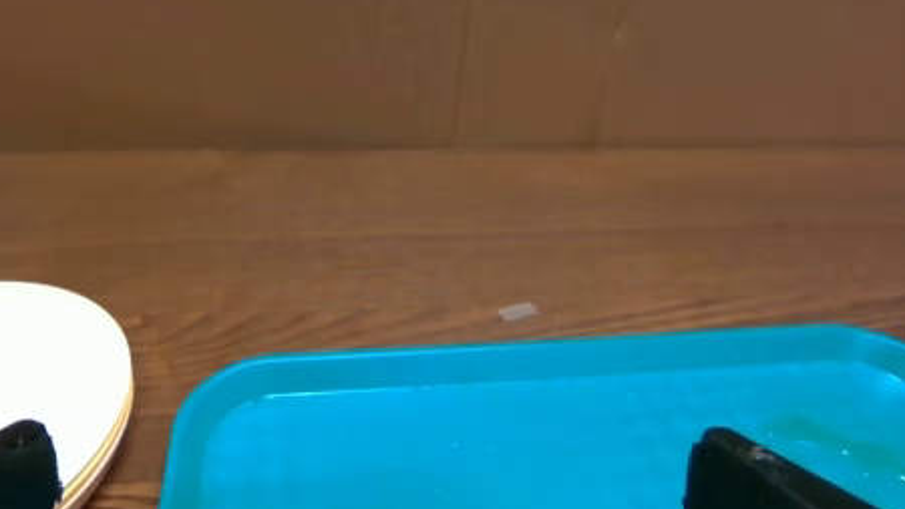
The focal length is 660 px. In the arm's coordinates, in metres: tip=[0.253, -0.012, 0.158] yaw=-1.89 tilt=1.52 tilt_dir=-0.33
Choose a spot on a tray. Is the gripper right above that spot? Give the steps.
Tray: pixel (531, 467)
Spot straight below the gripper: below the picture
Error right in the picture ≈ 0.083 m
Error up in the picture ≈ 0.141 m
Picture right, in the arm's axes = (cos(yaw), sin(yaw)) = (cos(-1.89), sin(-1.89)) = (-0.314, -0.949)
Picture up, in the arm's axes = (-sin(yaw), cos(yaw)) = (0.949, -0.314)
Move = error right * picture right + error up * picture up = 0.083 * (-0.314, -0.949) + 0.141 * (0.949, -0.314) = (0.108, -0.123) m
New position = tip + move = (0.253, -0.012) + (0.108, -0.123) = (0.361, -0.135) m
Distance to move = sqrt(0.108^2 + (-0.123)^2) = 0.164 m
Lined up (within 0.02 m)? 0.164 >= 0.02, so no
